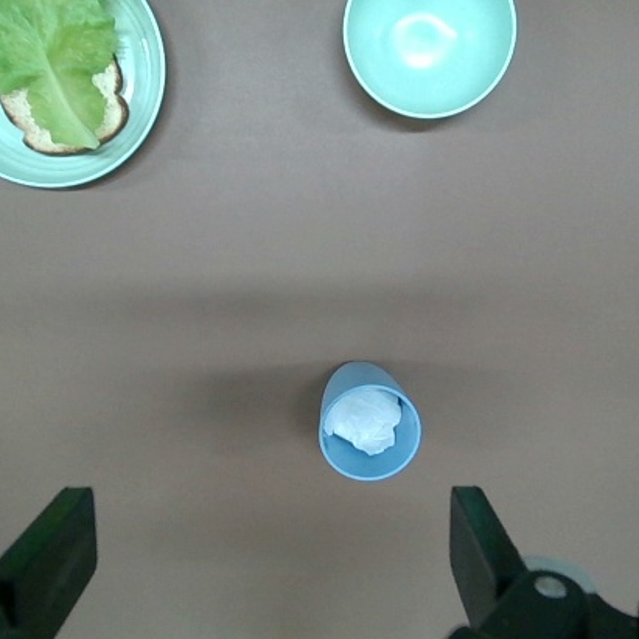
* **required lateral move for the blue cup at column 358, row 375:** right
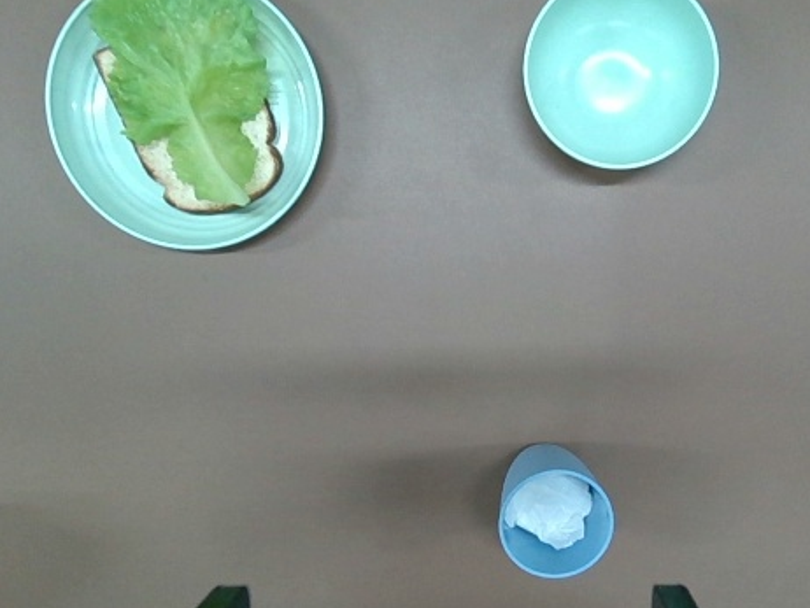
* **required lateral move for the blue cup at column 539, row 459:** right
